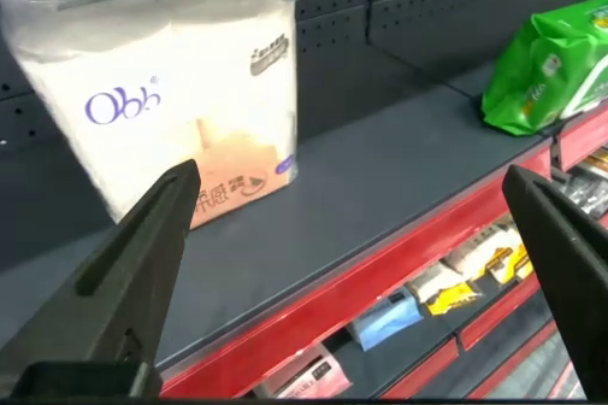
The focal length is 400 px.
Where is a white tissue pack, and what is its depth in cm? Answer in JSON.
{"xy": [169, 104], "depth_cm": 25.0}
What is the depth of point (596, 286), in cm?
8.3
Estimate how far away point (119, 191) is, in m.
0.28
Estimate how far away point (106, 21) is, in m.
0.23
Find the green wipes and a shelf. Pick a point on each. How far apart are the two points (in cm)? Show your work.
Green wipes: at (577, 54), depth ≈ 33.6 cm
Shelf: at (408, 177), depth ≈ 36.8 cm
Offset across the image ≈ 17.3 cm
Depth offset = 36.8 − 33.6 = 3.2 cm
Total distance = √(offset across the image² + depth offset²) = √(17.3² + 3.2²) = 17.6 cm
